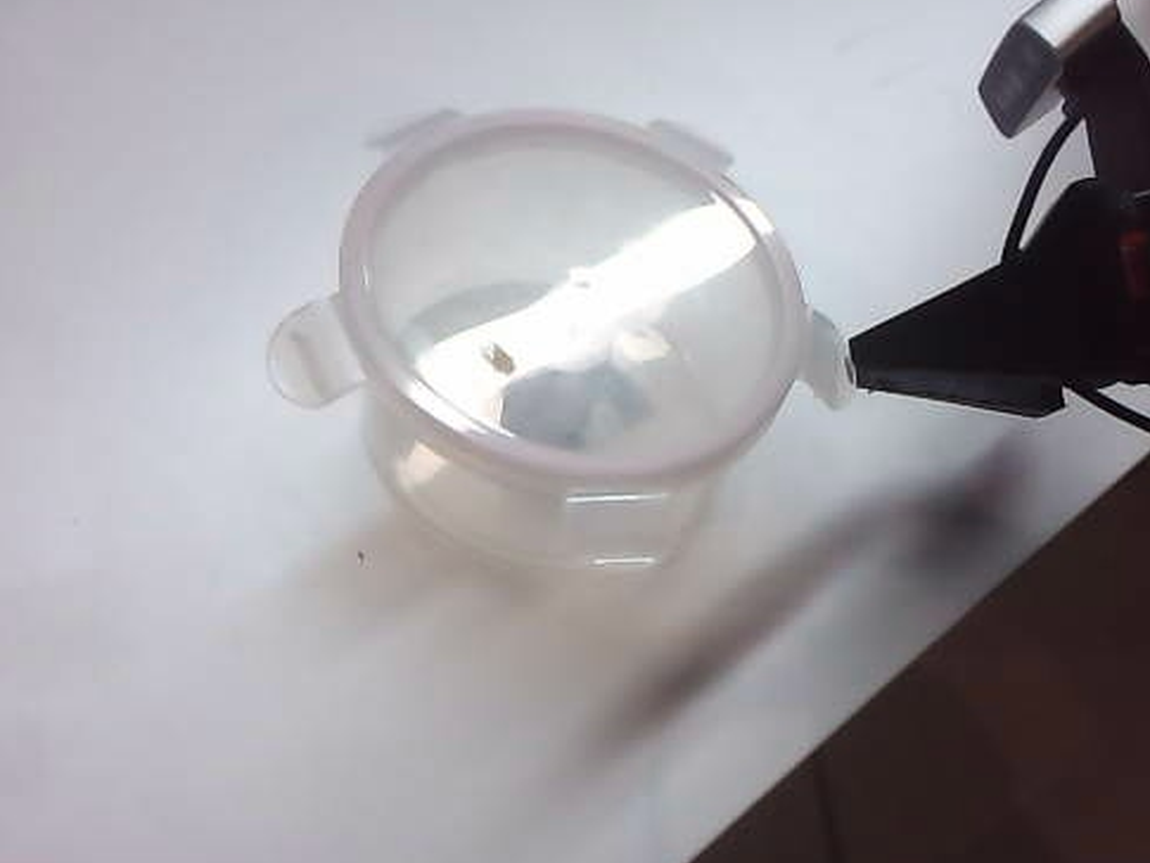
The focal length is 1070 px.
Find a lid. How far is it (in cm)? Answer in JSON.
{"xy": [567, 292], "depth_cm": 39.0}
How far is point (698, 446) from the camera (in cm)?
34.0
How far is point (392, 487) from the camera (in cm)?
39.8
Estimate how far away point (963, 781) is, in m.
1.238
